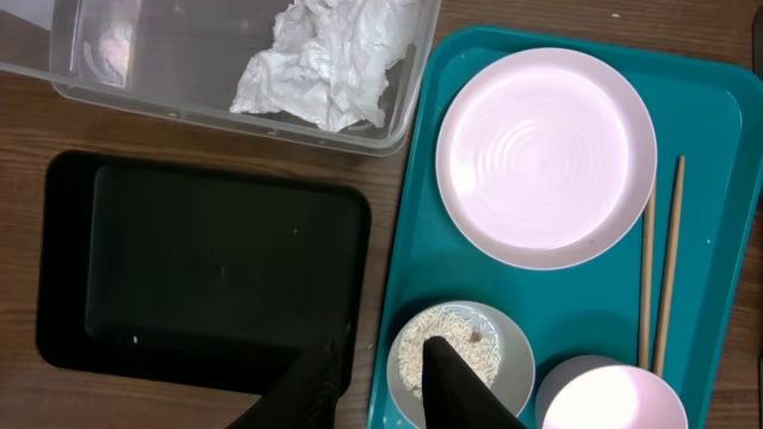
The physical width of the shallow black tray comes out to 26.9 centimeters.
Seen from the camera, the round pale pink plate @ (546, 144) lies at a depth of 33.8 centimeters.
